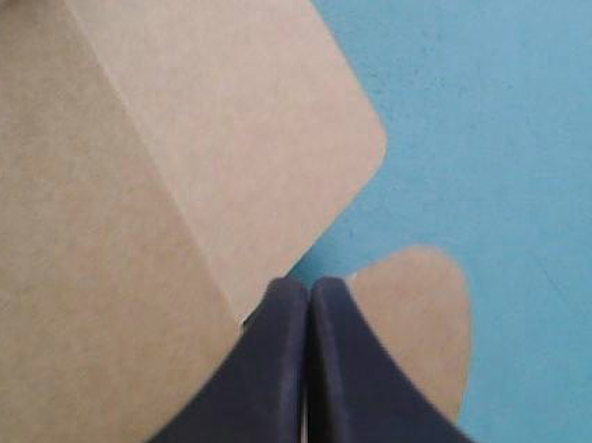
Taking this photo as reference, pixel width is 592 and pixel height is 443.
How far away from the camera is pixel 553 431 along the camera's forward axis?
1.280ft

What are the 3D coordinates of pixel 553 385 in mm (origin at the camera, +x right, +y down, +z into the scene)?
(143, 90, 399)

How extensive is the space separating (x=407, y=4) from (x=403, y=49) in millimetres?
40

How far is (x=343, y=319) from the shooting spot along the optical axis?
10.4 cm

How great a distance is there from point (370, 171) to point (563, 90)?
0.151m

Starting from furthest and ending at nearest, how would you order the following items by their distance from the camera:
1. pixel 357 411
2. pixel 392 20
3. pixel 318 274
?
pixel 392 20 > pixel 318 274 > pixel 357 411

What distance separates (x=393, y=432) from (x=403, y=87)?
0.406 metres

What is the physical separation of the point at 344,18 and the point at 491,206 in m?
0.167

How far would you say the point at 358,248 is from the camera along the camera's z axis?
0.418 meters

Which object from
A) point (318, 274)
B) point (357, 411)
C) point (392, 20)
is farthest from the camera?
point (392, 20)

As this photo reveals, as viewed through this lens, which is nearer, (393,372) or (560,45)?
(393,372)

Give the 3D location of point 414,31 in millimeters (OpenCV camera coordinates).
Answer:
(85, -135, 480)

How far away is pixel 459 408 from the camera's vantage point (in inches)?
15.38

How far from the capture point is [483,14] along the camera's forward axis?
0.491m

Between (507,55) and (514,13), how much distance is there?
0.128 ft

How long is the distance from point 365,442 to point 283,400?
13 millimetres

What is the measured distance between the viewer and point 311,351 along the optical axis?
10.2cm

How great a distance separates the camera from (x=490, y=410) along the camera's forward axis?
1.284 ft

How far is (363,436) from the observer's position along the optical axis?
7.6cm

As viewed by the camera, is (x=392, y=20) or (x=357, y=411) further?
(x=392, y=20)

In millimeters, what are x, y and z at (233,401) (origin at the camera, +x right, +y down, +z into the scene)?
(-7, 21, 83)

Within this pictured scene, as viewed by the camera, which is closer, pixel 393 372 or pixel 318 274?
pixel 393 372

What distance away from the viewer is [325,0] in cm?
48.5
